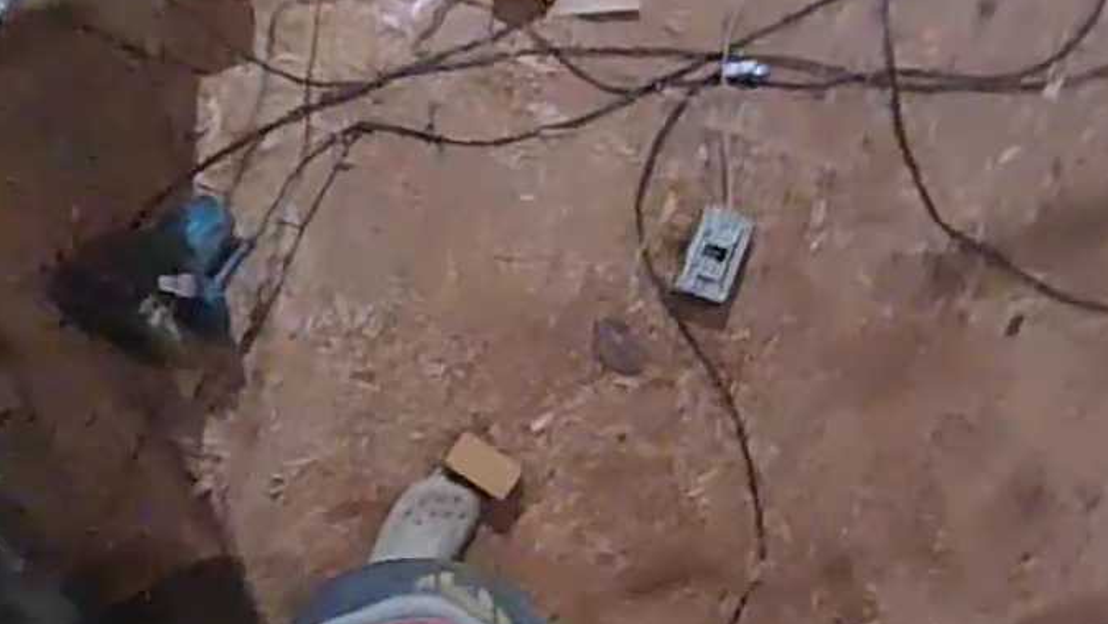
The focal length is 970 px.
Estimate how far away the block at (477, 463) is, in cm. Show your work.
Endpoints: (450, 447), (517, 490)
True size: about 11.3 cm
Size in the image = sqrt((517 - 450)^2 + (490 - 447)^2) = 80 px
Depth = focal length * true size / size in the image = 970 * 11.3 / 80 = 137.0 cm
